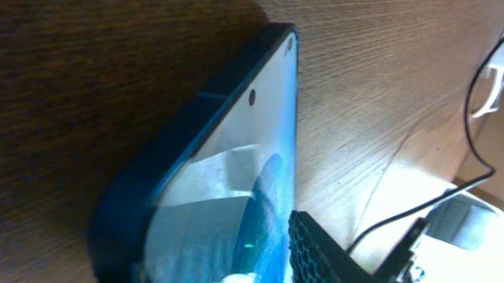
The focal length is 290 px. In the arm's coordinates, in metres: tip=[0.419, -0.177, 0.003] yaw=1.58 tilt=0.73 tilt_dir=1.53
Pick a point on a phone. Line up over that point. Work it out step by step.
Phone: at (191, 220)
Where the gripper would land: (248, 225)
Error right in the picture ≈ -0.023 m
Error up in the picture ≈ 0.021 m
Picture right, in the arm's axes = (cos(yaw), sin(yaw)) = (cos(1.58), sin(1.58)) = (-0.009, 1.000)
Picture up, in the arm's axes = (-sin(yaw), cos(yaw)) = (-1.000, -0.009)
Move = error right × picture right + error up × picture up = -0.023 × (-0.009, 1.000) + 0.021 × (-1.000, -0.009) = (-0.021, -0.023) m
Target = tip + move = (0.419, -0.177) + (-0.021, -0.023) = (0.398, -0.200) m
Length of the move = √((-0.021)² + (-0.023)²) = 0.031 m
Lined up before the move (within 0.02 m)? 0.031 ≥ 0.02, so no
